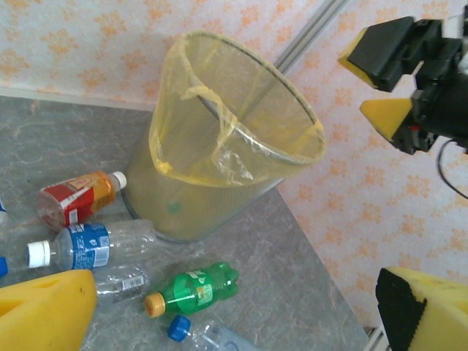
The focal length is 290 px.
Calculate the tool-frame translation, excluding approach, that aligns the gripper with the bottle at (194, 290).
[a] 0.058 meters to the left, then 0.264 meters down
[b] 0.058 meters to the right, then 0.264 meters up
[c] 0.058 meters to the right, then 0.264 meters down
[d] 0.058 meters to the left, then 0.264 meters up
[a]
What is the projected distance from the fingertips to the bottle at (194, 290) along the approach direction?
[a] 0.485 meters
[b] 0.237 meters
[b]
